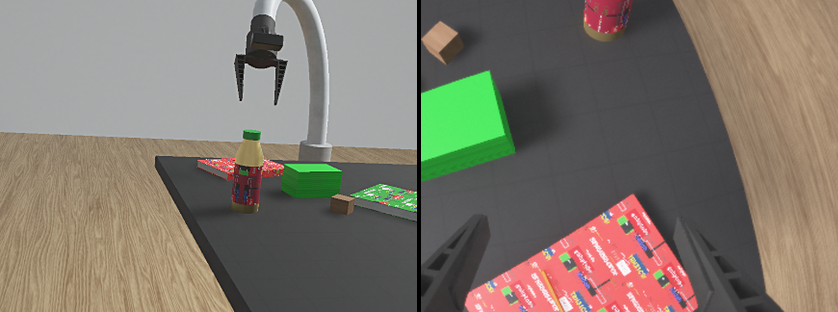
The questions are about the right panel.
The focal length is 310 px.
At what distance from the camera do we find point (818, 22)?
60.62 inches

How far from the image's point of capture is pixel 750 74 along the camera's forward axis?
1.293 m

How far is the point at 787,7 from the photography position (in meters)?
1.503

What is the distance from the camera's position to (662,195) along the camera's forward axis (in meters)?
0.284

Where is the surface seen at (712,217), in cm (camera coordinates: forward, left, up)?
(28.8, -8.2, -6.0)

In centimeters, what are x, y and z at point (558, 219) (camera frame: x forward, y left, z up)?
(26.0, 6.2, -5.6)

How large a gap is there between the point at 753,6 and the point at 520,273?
1.696m

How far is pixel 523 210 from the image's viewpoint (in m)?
0.256

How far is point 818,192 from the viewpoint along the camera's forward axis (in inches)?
47.65

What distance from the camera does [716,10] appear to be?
136.4 cm

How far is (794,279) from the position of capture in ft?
3.567

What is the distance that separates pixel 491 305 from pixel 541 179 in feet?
0.398

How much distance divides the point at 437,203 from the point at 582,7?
0.266 meters

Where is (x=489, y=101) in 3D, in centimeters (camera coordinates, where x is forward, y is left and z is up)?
(22.1, 11.1, 4.3)

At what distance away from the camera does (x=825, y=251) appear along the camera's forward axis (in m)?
1.148
